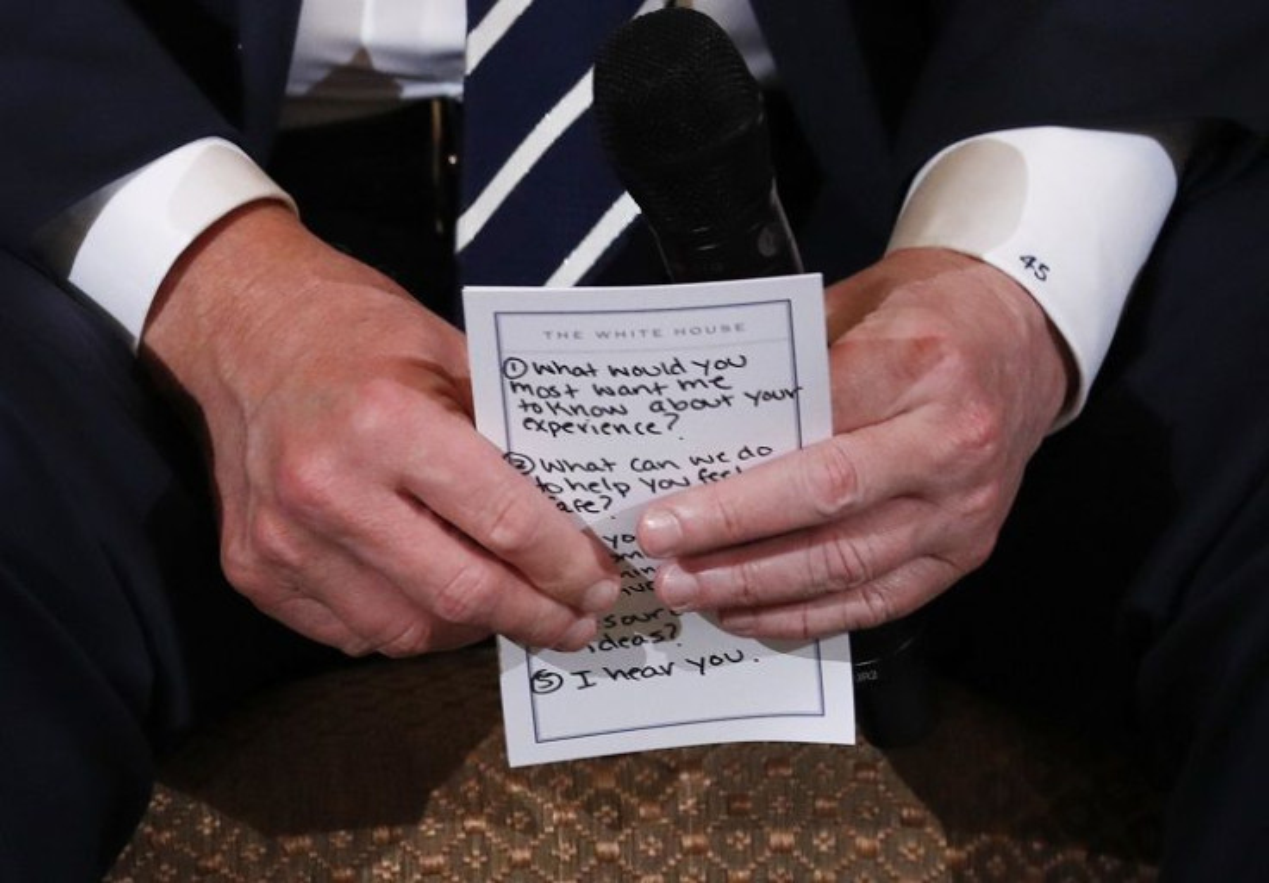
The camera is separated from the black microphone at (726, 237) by 80.4cm.
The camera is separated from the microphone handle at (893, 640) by 91.3cm.
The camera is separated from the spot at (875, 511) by 85.2cm.
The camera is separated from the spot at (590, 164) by 97.9cm.
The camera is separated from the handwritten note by 81.8cm.
